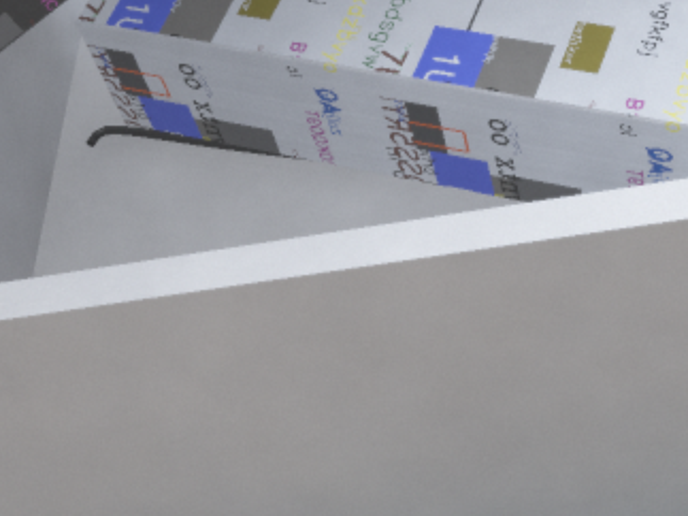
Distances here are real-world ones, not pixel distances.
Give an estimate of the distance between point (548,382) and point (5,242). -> 294 mm
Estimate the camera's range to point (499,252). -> 404 mm
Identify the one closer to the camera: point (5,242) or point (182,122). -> point (182,122)
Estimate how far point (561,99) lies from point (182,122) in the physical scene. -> 151 mm
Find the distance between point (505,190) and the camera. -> 526 mm
